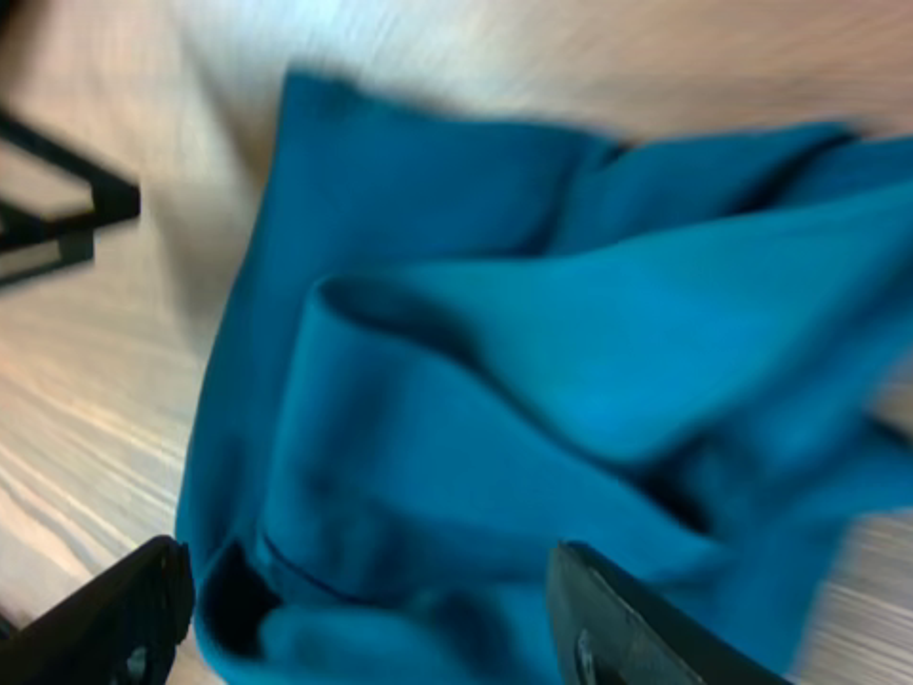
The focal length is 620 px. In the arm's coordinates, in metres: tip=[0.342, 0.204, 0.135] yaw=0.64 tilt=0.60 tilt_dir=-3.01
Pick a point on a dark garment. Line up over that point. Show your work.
Dark garment: pixel (567, 332)
Going straight down, the gripper lands at: (574, 393)
Error right in the image ≈ -0.003 m
Error up in the image ≈ 0.021 m
Image right, in the arm's axes = (cos(yaw), sin(yaw)) = (cos(0.64), sin(0.64)) = (0.802, 0.597)
Image up, in the arm's axes = (-sin(yaw), cos(yaw)) = (-0.597, 0.802)
Move = error right · image right + error up · image up = -0.003 · (0.802, 0.597) + 0.021 · (-0.597, 0.802) = (-0.015, 0.015) m
Goal = tip + move = (0.342, 0.204) + (-0.015, 0.015) = (0.327, 0.219) m
Distance to move = √((-0.015)² + 0.015²) = 0.021 m
Lined up already (within 0.02 m)? 0.021 ≥ 0.02, so no
